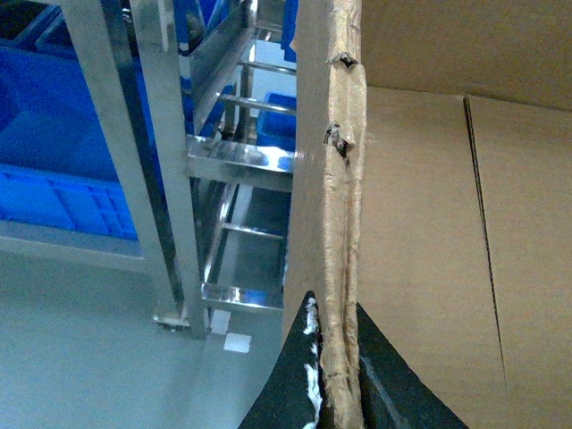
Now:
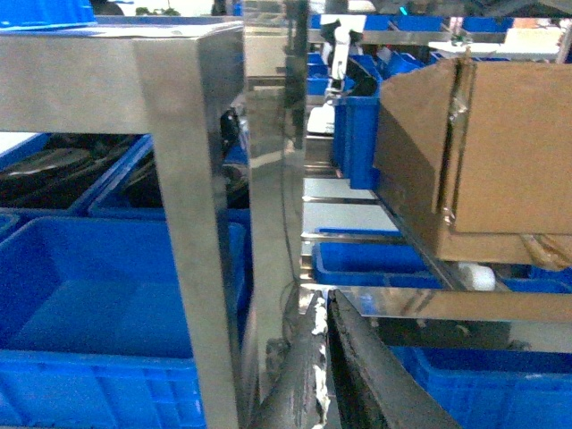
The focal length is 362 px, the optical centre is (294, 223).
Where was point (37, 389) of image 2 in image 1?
[8, 193]
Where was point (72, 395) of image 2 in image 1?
[36, 200]
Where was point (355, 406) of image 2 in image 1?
on the gripper
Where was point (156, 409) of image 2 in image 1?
[102, 218]
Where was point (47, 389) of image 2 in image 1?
[15, 194]
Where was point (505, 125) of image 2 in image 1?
hidden
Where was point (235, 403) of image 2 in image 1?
[153, 215]
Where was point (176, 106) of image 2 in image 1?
out of view
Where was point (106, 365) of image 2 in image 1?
[59, 181]
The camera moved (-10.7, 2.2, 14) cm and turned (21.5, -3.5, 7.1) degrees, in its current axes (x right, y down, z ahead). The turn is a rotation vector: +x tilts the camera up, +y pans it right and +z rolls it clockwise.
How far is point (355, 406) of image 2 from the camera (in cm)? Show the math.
Same point in image 1: it moves with the camera, so can't triangulate
Estimated depth ~ 7.9 cm
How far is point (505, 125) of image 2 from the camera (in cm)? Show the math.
Same point in image 1: hidden, so can't triangulate
Estimated depth ~ 31.9 cm
